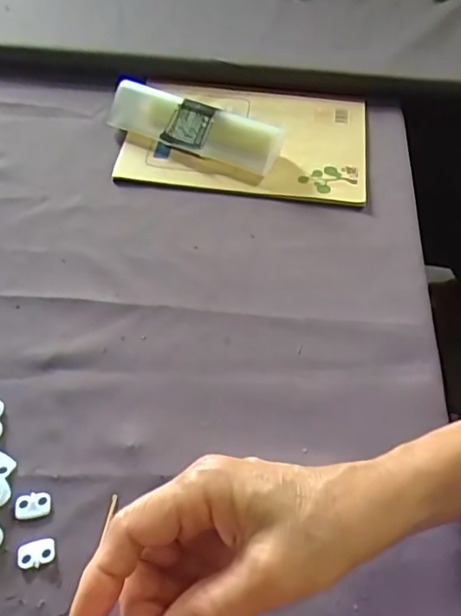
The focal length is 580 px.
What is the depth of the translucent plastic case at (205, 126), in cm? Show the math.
Opposite edges: (113, 101), (279, 155)
Actual span ≈ 14.9 cm
Apparent span = √((279 − 113)² + (155 − 101)²) = 175 px
Distance = focal length × actual span / apparent span = 580 × 14.9 / 175 = 49.4 cm
